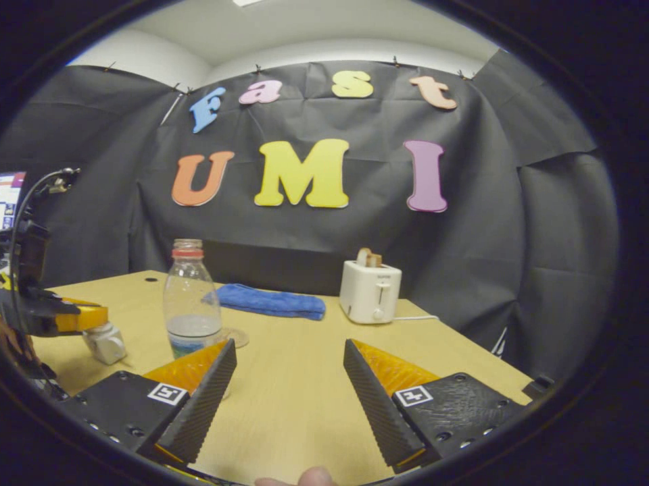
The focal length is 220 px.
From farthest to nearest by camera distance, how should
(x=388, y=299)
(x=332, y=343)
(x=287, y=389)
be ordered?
(x=388, y=299) > (x=332, y=343) > (x=287, y=389)

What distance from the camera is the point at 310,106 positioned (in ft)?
2.765

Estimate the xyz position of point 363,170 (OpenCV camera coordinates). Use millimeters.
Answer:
(152, -306, 760)

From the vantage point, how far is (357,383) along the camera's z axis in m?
0.102

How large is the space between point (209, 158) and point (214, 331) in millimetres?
1027

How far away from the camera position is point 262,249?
787 millimetres

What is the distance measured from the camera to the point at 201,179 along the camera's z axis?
874 millimetres

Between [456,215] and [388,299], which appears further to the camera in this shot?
[456,215]

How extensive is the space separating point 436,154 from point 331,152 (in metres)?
0.417

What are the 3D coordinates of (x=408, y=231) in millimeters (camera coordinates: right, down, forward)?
(296, -47, 716)

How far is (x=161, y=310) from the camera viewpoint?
423 millimetres

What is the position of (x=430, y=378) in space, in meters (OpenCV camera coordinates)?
(0.059, 0.078, 0.081)

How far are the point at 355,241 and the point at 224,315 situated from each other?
19.87 inches

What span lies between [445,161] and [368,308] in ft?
2.185

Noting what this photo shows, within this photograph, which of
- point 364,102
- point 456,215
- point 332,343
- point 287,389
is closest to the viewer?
point 287,389

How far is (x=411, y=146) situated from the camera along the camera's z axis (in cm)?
70.7

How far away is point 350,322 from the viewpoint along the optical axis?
55.3cm

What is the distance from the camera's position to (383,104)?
78.1cm

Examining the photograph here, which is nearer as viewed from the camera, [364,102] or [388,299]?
[388,299]

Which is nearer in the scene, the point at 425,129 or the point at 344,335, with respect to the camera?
the point at 344,335

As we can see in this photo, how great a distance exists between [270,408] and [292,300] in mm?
448

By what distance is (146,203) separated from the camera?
88.4 centimetres

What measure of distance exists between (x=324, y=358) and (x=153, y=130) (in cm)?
170.9
